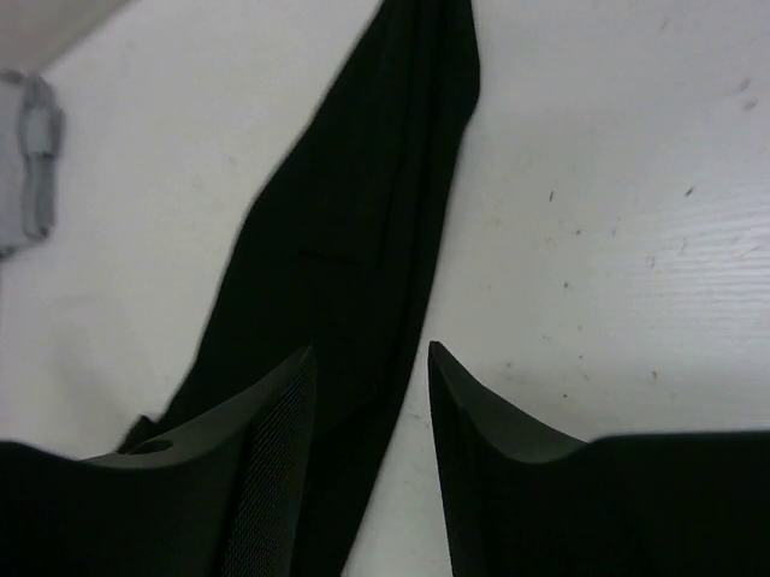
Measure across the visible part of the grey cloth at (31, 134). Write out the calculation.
Real size ≈ 19.1 cm
Edges: (31, 76), (31, 244)
Size in pixels = 244 - 76 = 168 px
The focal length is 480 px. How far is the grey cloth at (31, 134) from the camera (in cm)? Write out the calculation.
Depth = focal length × real size / size in pixels = 480 × 19.1 / 168 = 54.6 cm
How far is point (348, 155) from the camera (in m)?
0.26
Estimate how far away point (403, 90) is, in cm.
23.4
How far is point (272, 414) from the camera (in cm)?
9.2
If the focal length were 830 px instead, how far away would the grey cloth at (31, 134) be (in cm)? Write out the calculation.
Depth = focal length × real size / size in pixels = 830 × 19.1 / 168 = 94.4 cm
